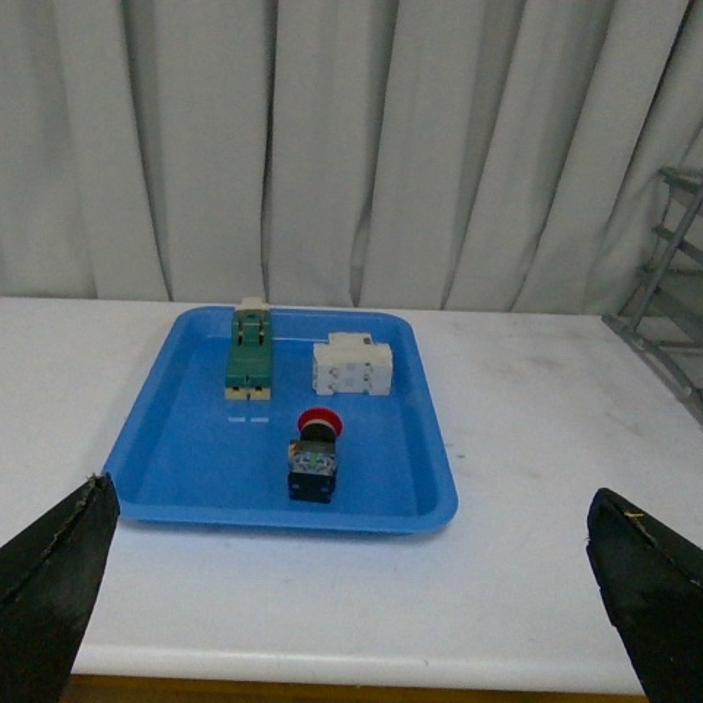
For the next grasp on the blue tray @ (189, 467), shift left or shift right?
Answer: left
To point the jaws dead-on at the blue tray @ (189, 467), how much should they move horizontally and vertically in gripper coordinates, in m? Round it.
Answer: left: 0.09 and down: 0.25
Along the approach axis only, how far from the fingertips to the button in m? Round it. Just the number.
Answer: 0.28
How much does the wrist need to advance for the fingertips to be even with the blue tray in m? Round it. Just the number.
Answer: 0.30
